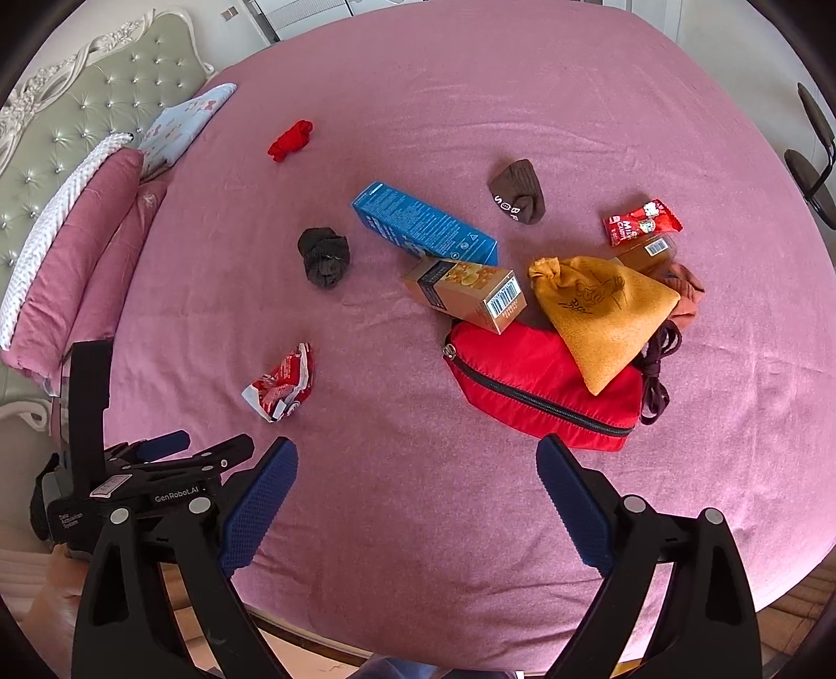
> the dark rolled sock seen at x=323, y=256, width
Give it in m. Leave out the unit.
0.055
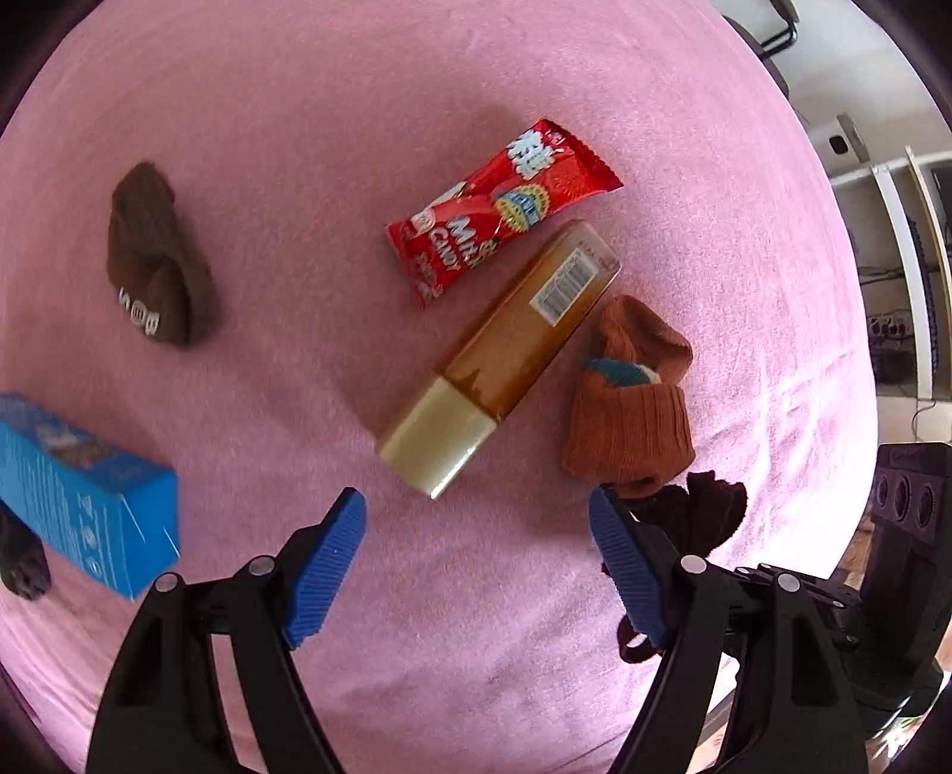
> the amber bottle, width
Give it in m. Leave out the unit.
0.027
